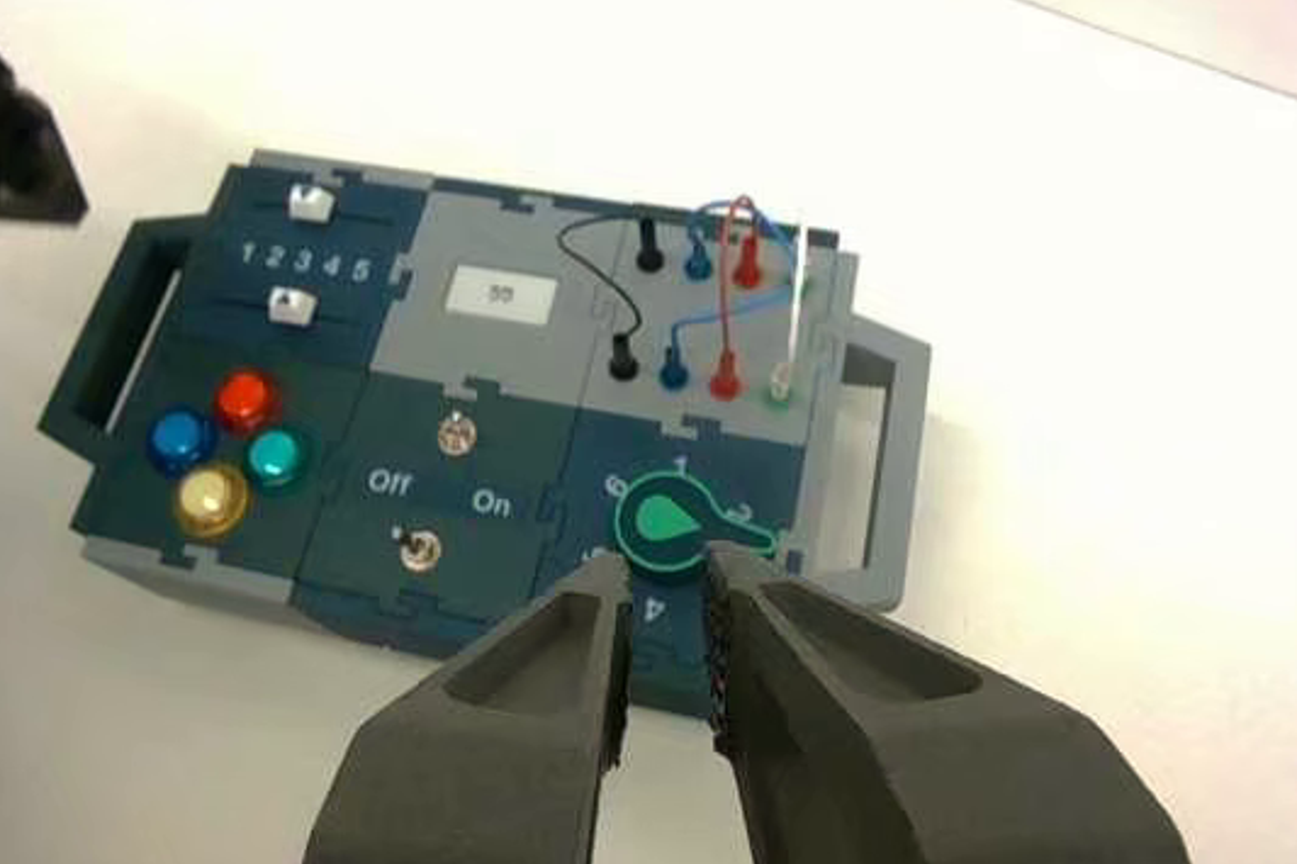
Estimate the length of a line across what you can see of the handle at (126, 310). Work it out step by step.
Physical span ≈ 12.4 cm
Edge pixels: (66, 446), (167, 219)
Span in pixels = √((167 - 66)² + (446 - 219)²) = 248 px
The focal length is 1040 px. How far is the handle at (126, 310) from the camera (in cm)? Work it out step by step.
Depth = focal length · physical span / span in pixels = 1040 · 12.4 / 248 = 52.0 cm
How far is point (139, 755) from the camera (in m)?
0.50
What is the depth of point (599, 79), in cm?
65.3
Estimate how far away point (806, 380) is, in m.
0.45
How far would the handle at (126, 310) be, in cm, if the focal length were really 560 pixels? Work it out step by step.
Depth = focal length · physical span / span in pixels = 560 · 12.4 / 248 = 28.0 cm
